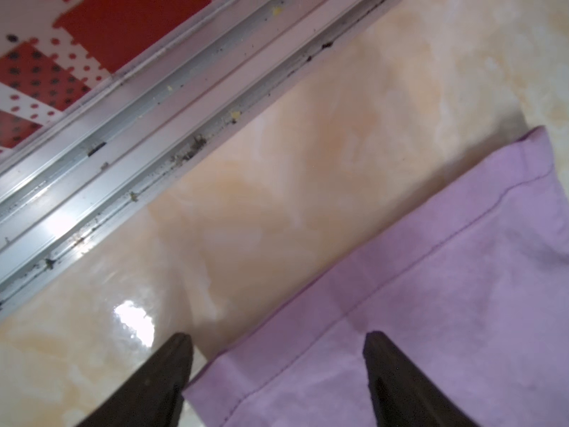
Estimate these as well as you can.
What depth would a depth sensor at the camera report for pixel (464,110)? approx. 11.5 centimetres
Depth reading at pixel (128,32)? approx. 11.4 centimetres
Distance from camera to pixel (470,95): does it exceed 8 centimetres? yep
